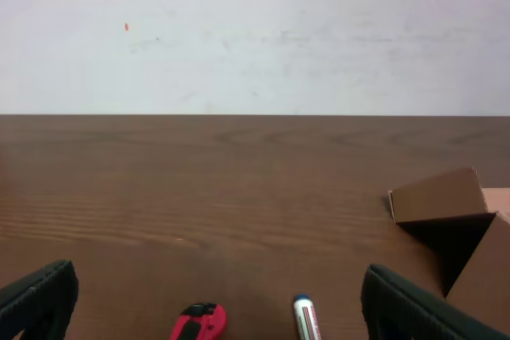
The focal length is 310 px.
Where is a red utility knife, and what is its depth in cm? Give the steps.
Position in the image: (200, 325)
Opposite edges: (177, 321), (226, 321)
Size in pixels = 226 - 177 = 49 px
Actual size ≈ 3.9 cm
Distance from the camera = focal length × actual size / size in pixels = 310 × 3.9 / 49 = 24.7 cm
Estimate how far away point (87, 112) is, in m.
0.620
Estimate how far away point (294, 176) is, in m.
0.429
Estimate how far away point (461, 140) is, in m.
0.507
